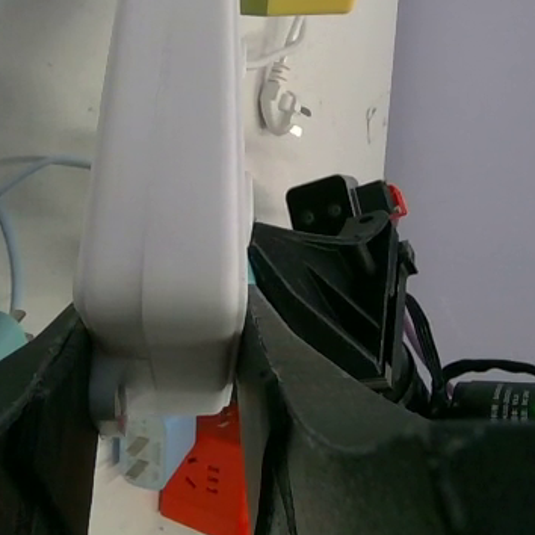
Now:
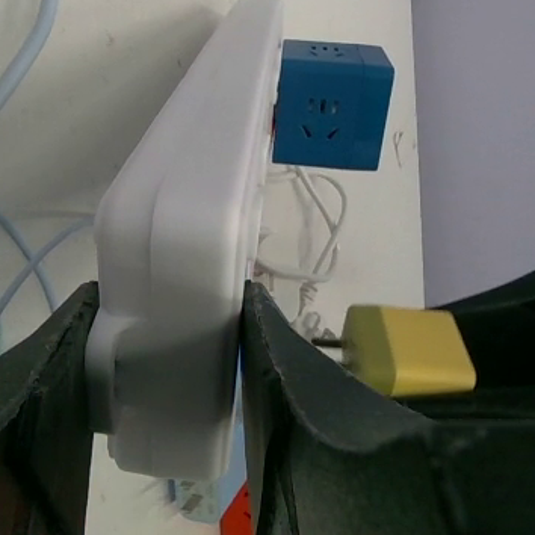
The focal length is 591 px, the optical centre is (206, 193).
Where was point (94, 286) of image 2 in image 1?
on the gripper
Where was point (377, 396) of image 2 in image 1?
on the gripper
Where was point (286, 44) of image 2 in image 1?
out of view
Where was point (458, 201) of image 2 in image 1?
[418, 180]
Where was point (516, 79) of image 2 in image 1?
[490, 65]
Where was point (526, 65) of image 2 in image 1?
[503, 52]
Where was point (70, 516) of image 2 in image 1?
on the gripper
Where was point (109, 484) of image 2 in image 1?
hidden
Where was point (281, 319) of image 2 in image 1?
on the gripper
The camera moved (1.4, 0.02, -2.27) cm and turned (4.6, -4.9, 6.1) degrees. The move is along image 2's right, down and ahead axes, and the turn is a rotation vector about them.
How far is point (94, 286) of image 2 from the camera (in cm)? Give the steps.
Match in image 1: it moves with the camera, so can't triangulate
Estimated depth ≈ 14.2 cm
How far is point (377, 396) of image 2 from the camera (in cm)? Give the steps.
Match in image 1: it moves with the camera, so can't triangulate
Estimated depth ≈ 8.1 cm
